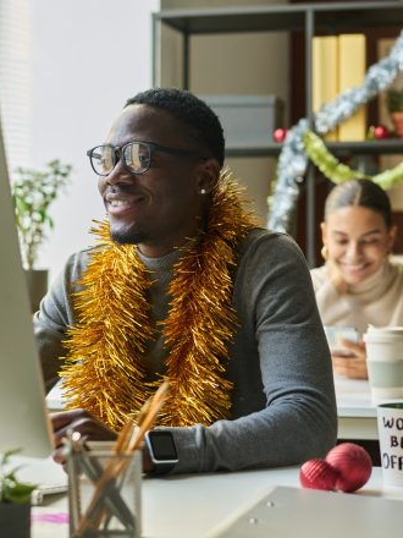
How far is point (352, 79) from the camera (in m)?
4.273
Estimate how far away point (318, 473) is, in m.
1.426
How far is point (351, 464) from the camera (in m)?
1.431
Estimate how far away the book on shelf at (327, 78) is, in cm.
428.9
